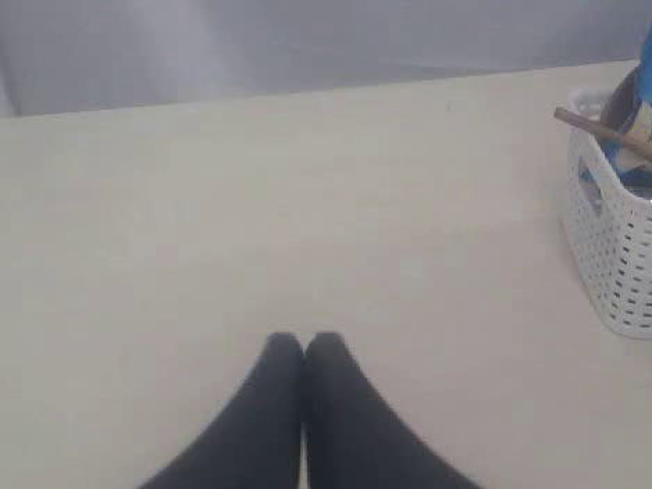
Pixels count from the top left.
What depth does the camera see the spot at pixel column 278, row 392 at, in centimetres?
9.5 cm
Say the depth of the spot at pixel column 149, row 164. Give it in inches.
23.6 in
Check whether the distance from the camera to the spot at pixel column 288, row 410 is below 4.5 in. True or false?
True
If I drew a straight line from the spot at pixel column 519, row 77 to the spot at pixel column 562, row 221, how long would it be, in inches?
10.9 in
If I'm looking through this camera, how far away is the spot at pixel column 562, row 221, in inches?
19.5 in
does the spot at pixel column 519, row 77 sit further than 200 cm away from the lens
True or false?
False
